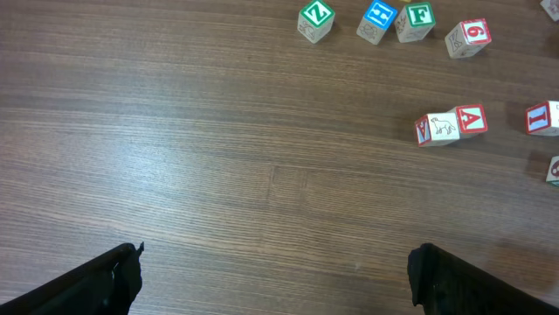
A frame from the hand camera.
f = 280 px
In three-dimensional space, how far apart are pixel (278, 296) and pixel (303, 23)?

The distance of pixel (278, 296) from pixel (303, 23) is about 29.9cm.

How far does pixel (415, 176) lie from the point of view of this shot?

The camera is separated from pixel (415, 176) by 31.0cm.

Give the range difference of pixel (538, 42) relative to pixel (278, 296).

Subtracting the depth of pixel (278, 296) from that of pixel (538, 42) gives 5.7cm.

What distance is pixel (486, 74) from the camera at?

Judging by eye, pixel (486, 74) is 33.5cm from the camera.

